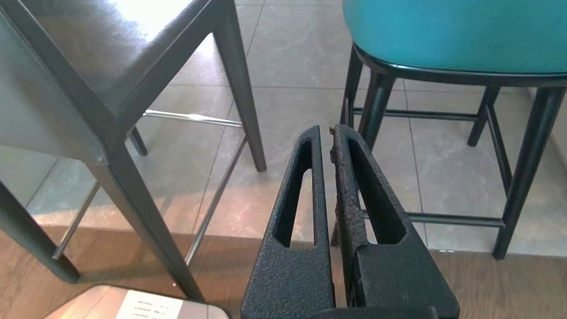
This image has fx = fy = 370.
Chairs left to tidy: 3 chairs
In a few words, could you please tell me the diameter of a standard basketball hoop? 18 inches (about 46 cm)
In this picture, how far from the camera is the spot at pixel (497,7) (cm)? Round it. 39 cm
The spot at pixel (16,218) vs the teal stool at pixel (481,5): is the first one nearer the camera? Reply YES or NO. NO
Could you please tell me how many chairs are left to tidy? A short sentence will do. There are 3 chairs left to tidy.
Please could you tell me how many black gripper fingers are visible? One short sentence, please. There are two black gripper fingers.
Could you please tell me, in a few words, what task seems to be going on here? Unclear; perhaps moving near the seats
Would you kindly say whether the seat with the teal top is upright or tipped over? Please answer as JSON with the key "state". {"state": "upright"}
